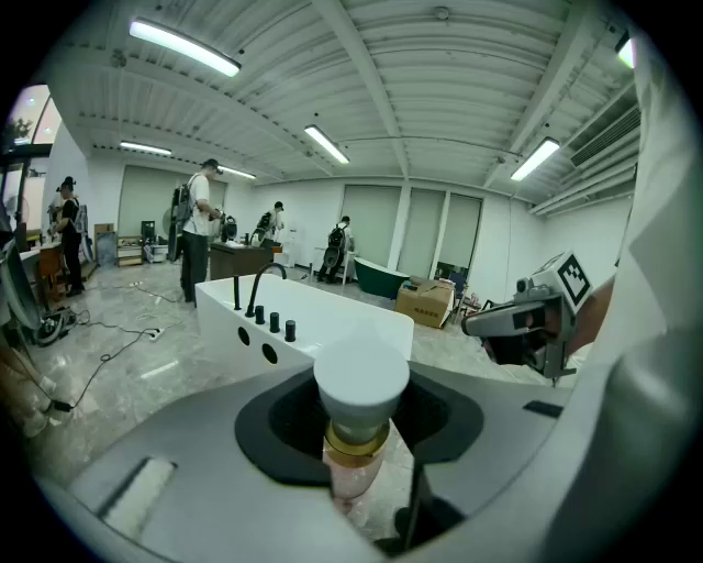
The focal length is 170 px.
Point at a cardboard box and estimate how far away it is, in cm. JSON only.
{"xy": [428, 304], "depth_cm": 226.0}
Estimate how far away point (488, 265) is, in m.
2.99
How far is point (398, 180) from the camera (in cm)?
356.0
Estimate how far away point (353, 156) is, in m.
3.19
